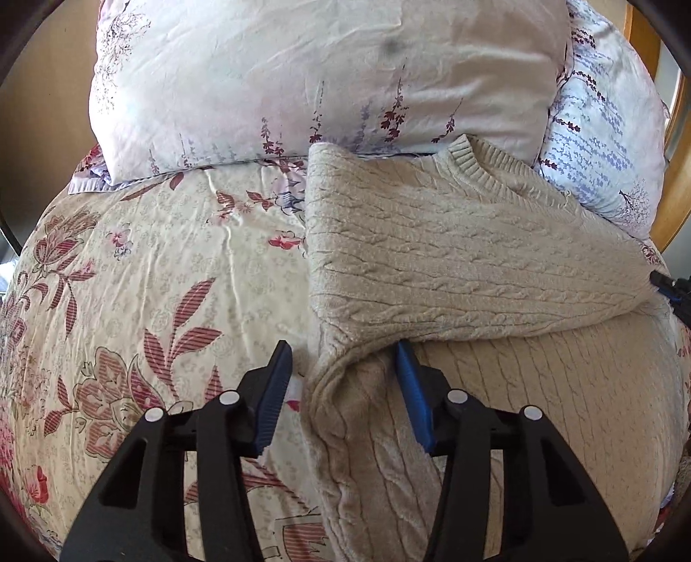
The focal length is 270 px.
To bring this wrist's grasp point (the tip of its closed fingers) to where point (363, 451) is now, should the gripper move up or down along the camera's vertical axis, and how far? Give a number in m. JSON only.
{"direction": "down", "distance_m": 0.036}

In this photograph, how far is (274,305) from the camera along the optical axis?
13.8 centimetres

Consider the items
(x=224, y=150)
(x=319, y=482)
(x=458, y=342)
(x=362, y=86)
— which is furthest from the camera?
(x=224, y=150)

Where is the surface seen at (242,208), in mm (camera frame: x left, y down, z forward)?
(73, -53, 176)

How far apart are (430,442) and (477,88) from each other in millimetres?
254

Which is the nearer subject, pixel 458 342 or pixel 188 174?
pixel 458 342

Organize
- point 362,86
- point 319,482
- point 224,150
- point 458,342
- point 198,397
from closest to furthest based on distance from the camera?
point 319,482 → point 198,397 → point 458,342 → point 362,86 → point 224,150

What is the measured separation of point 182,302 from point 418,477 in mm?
153

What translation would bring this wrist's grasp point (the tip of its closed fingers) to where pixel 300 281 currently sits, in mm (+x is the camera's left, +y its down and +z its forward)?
(24, -35, 17)

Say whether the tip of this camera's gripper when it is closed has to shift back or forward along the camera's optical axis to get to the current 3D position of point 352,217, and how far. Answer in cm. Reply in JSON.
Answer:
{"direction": "forward", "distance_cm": 2.1}

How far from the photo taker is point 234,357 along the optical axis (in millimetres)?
121

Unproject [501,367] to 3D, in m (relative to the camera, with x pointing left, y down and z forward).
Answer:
(-0.086, 0.046, 0.120)

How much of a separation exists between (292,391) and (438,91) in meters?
0.234

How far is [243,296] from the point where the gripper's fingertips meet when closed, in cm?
6.2

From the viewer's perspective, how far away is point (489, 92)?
0.167m

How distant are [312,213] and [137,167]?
0.647ft

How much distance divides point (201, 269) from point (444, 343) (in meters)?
0.146

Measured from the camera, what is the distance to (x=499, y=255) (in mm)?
149

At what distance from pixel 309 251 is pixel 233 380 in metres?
0.078

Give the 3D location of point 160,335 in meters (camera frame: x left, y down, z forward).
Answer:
(0.104, 0.030, 0.122)

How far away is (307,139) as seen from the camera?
19.5 cm

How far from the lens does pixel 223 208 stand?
0.176 m

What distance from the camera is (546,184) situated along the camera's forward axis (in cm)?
24.0

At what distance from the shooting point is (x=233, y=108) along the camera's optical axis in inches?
6.05

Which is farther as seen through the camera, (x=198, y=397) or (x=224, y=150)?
(x=224, y=150)

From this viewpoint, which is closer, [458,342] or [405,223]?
[458,342]

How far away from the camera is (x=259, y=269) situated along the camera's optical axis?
0.149 m
